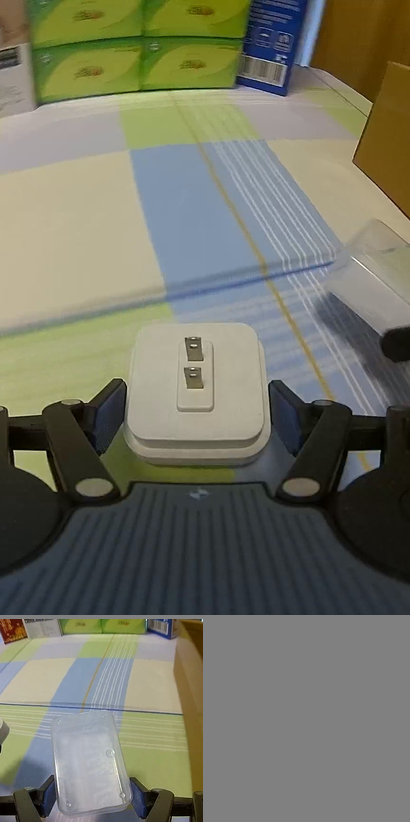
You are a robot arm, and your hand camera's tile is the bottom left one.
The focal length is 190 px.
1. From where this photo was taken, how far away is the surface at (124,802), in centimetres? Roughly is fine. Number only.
12
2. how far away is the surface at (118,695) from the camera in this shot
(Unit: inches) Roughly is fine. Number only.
15
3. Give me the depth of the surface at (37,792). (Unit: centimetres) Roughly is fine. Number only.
10
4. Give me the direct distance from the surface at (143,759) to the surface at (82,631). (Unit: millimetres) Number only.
466
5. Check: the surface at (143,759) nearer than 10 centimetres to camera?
No
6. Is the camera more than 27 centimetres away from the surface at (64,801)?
No
